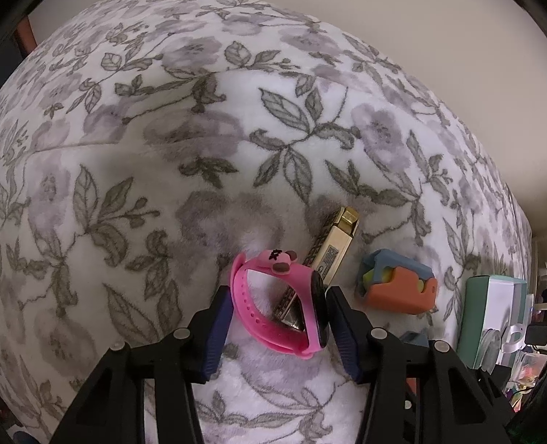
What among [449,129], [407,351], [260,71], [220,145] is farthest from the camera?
[449,129]

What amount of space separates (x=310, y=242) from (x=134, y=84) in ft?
0.68

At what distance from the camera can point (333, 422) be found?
0.382ft

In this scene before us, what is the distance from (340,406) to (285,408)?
0.04 metres

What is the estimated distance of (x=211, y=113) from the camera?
15.2 cm

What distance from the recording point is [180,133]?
143 mm

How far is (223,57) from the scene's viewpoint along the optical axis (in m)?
0.17

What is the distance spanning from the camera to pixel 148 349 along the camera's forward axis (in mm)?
65

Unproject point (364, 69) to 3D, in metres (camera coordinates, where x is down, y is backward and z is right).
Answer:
(-0.184, -0.205, 0.107)

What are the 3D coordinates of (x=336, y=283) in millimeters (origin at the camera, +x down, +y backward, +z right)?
(41, -141, 42)

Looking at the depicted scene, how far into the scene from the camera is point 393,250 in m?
0.16

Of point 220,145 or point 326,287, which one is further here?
point 220,145

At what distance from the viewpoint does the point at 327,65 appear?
0.629 ft

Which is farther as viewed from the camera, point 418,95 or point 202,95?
point 418,95

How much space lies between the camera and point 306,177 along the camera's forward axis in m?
0.15

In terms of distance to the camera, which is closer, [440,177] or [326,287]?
[326,287]

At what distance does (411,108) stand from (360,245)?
0.20 metres

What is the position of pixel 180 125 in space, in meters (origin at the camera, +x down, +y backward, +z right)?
(-0.072, -0.145, -0.068)

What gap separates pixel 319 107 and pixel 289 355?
0.638ft

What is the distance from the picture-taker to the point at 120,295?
11.2 cm

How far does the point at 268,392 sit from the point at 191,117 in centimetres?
20.2

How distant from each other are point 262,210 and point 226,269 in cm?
4.3

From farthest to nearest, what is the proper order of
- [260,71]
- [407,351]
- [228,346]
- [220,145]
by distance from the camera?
1. [260,71]
2. [220,145]
3. [228,346]
4. [407,351]
